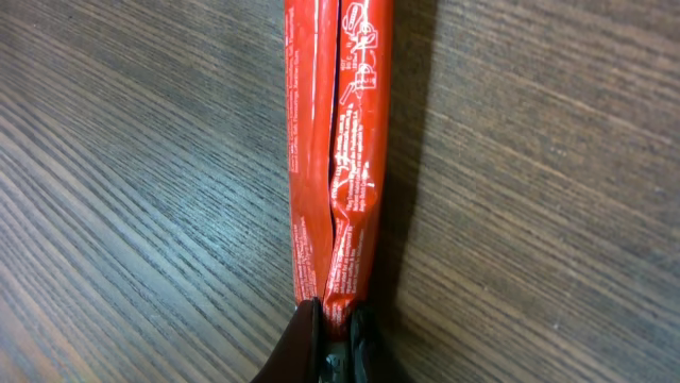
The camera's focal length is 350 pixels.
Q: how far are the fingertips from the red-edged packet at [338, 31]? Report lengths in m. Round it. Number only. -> 0.07
